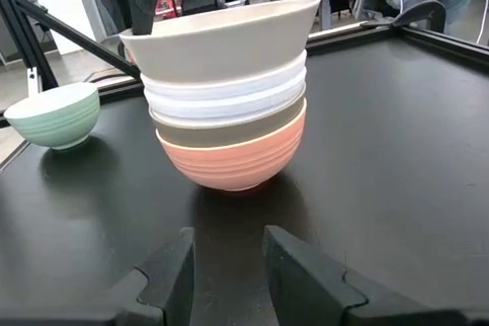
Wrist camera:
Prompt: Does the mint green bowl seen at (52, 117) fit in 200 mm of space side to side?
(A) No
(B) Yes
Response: B

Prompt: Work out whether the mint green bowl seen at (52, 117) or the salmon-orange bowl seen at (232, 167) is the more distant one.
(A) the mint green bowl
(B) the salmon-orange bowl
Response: A

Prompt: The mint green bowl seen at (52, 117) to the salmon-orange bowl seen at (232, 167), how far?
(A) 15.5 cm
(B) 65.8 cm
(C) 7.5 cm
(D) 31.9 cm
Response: D

